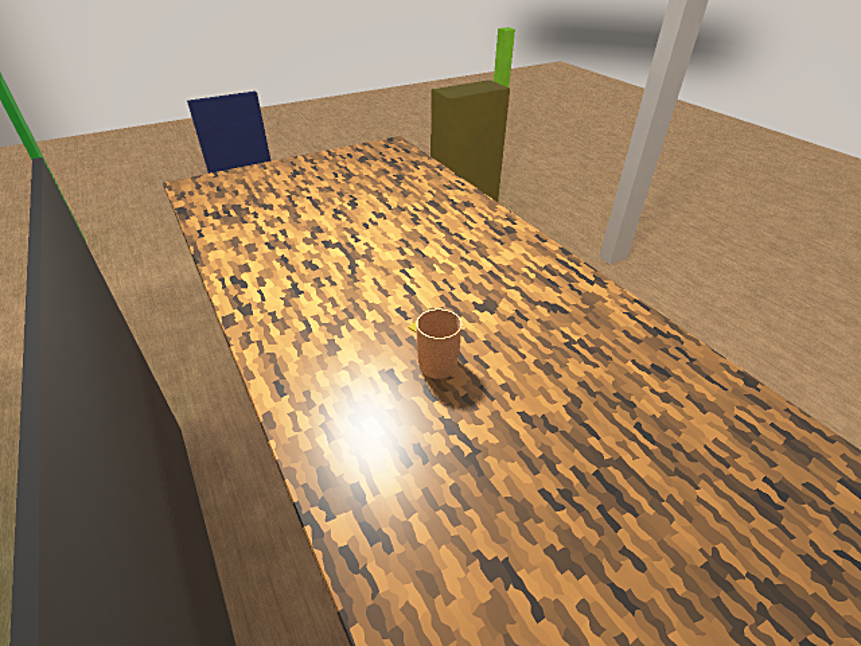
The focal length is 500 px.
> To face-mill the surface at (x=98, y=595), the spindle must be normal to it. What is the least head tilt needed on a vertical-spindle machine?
Approximately 90°.
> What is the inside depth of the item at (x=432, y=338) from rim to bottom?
Approximately 85 mm.
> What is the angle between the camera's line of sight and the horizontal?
Approximately 41°.
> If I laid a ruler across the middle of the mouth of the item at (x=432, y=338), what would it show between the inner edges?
Approximately 66 mm.
